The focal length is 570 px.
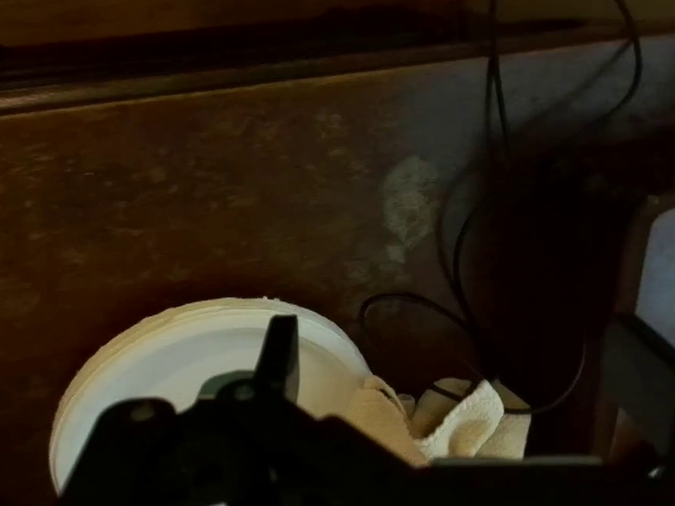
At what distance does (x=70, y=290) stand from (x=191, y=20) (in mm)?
785

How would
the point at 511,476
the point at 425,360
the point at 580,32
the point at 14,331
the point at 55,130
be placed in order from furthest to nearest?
the point at 425,360 → the point at 580,32 → the point at 14,331 → the point at 55,130 → the point at 511,476

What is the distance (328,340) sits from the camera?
438 mm

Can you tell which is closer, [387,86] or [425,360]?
[387,86]

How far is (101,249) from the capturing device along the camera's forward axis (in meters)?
0.40

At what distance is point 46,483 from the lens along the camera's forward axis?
1.532ft

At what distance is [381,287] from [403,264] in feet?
0.09

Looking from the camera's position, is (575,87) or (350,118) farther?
(575,87)

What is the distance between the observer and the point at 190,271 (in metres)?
0.43

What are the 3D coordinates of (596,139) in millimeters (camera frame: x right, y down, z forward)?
(221, -97, 484)

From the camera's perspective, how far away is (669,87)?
48.1 centimetres

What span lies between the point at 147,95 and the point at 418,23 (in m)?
0.76

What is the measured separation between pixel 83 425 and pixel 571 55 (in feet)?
1.49

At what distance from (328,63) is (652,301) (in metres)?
0.29

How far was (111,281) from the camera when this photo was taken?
16.22 inches

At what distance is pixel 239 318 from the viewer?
412mm

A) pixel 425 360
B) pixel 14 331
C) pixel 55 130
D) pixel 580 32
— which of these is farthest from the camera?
pixel 425 360

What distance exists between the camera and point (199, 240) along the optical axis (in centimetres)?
41.9

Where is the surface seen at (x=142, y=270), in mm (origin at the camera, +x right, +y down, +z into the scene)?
(-142, 12, 415)

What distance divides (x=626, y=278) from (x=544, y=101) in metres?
0.15

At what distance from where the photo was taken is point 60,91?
14.19 inches

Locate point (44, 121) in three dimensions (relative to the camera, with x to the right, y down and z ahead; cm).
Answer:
(-18.2, -8.2, 35.8)
